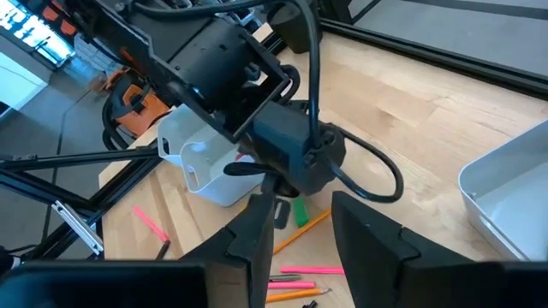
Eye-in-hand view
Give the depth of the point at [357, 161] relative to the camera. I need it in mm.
approximately 428 mm

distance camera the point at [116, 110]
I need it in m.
approximately 2.158 m

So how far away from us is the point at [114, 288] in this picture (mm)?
approximately 35 mm

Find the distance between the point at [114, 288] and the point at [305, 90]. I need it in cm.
approximately 57.2 cm

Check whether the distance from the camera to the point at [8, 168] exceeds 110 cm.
no

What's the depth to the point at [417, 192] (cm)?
approximately 35.9 cm

